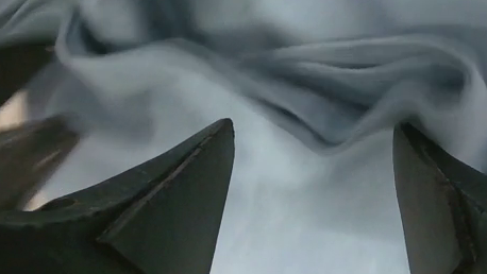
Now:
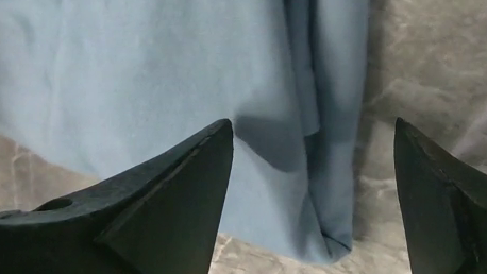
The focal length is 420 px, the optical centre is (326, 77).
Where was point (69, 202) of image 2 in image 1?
on the gripper
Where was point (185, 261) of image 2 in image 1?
on the gripper
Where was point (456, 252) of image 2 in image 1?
on the gripper
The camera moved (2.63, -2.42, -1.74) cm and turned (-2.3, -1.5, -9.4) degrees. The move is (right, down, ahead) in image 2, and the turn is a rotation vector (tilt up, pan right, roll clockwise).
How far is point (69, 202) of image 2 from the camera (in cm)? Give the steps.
Same point in image 1: it moves with the camera, so can't triangulate
Depth by eye ≈ 7.6 cm
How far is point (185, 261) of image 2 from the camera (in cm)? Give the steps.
Same point in image 1: it moves with the camera, so can't triangulate
Depth by eye ≈ 10.1 cm
